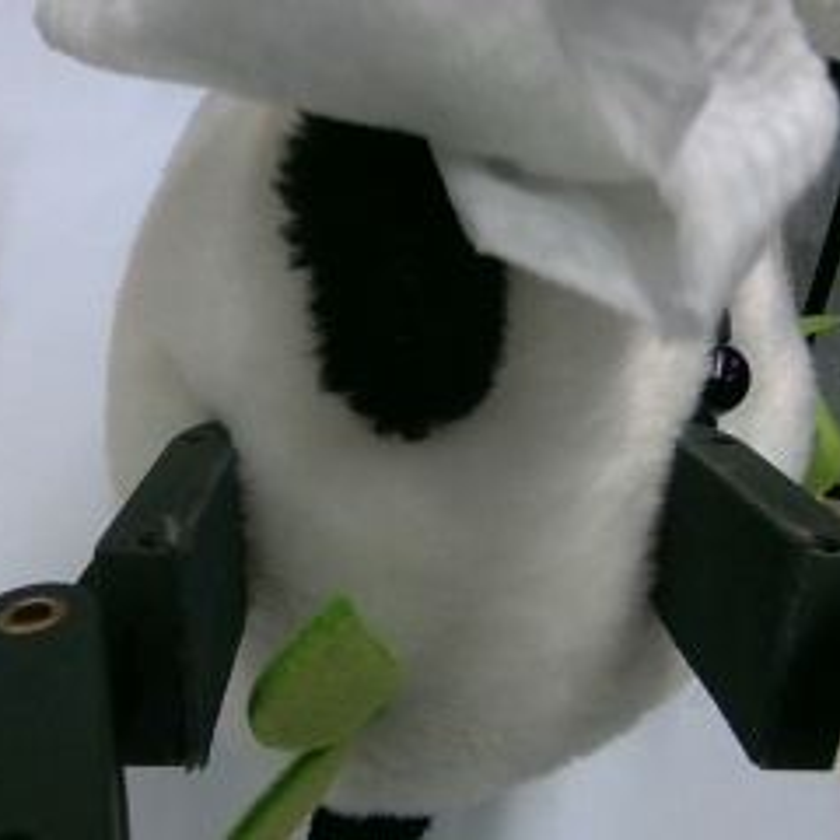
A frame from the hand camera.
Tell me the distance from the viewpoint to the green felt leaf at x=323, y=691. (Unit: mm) approximately 92 mm
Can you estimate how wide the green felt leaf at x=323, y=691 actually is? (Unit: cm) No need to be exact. approximately 2 cm
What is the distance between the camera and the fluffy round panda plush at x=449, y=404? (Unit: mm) approximately 86 mm
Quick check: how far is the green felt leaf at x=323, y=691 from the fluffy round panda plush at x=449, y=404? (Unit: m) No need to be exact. approximately 0.04 m
